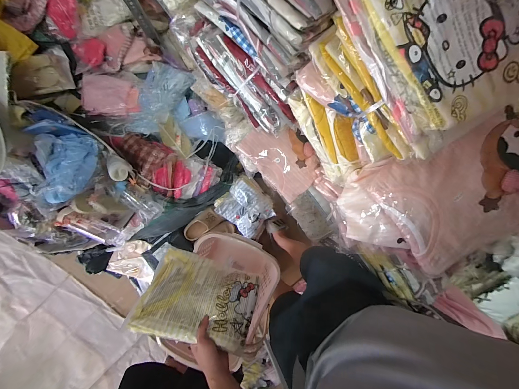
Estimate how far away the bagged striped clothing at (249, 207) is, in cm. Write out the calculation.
Edges: (217, 199), (259, 236)
Actual size ~ 29.4 cm
Apparent size = sqrt((259 - 217)**2 + (236 - 199)**2) = 56 px
Focal length ~ 230 px
Depth = focal length * actual size / apparent size = 230 * 29.4 / 56 = 120.8 cm
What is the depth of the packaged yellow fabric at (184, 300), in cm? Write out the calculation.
Edges: (126, 318), (246, 345)
Actual size ~ 33.4 cm
Apparent size = sqrt((246 - 126)**2 + (345 - 318)**2) = 123 px
Depth = focal length * actual size / apparent size = 230 * 33.4 / 123 = 62.5 cm
